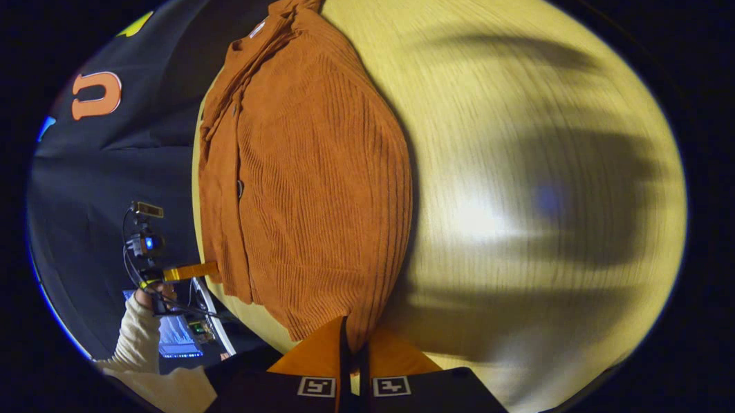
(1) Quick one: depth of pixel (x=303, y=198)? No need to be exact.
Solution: 14 cm
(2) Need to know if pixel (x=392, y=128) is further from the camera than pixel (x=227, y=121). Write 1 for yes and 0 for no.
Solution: 0
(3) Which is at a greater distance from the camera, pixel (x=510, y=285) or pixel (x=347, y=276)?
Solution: pixel (x=347, y=276)
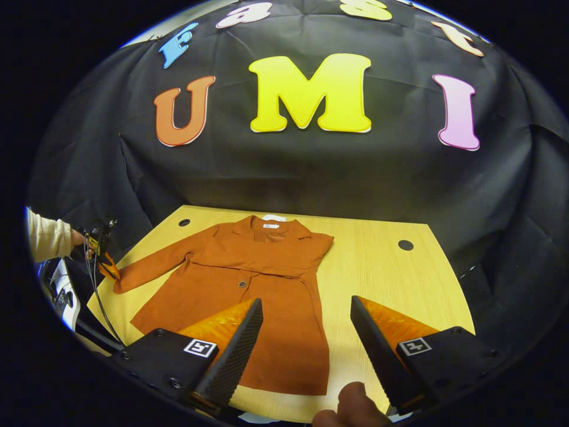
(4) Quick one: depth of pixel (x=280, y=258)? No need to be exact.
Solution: 52 cm
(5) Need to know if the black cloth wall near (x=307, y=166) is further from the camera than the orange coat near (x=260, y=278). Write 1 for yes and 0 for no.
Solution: 1
